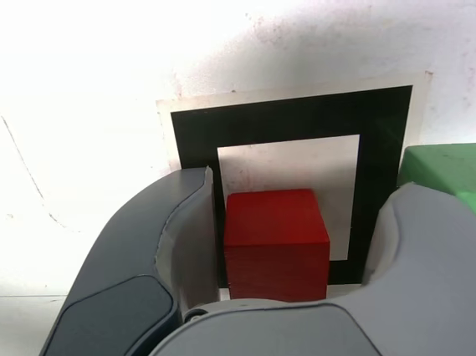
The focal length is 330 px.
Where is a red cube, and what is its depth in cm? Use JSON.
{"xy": [276, 242], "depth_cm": 12.4}
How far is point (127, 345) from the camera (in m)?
0.06
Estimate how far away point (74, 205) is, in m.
0.17
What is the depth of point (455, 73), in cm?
12.3
